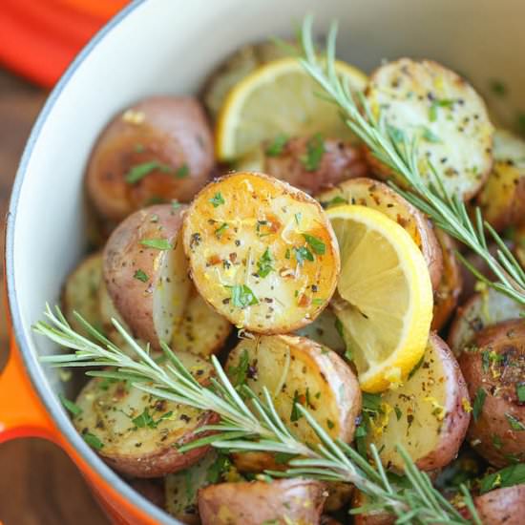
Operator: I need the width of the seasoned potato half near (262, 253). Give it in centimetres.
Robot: 4.1 centimetres
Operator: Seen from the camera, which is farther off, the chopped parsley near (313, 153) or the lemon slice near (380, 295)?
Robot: The chopped parsley
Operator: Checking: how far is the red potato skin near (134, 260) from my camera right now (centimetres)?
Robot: 37.2 centimetres
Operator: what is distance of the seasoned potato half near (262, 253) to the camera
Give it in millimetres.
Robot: 360 millimetres
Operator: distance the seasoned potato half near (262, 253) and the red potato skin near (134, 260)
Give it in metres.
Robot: 0.039 metres
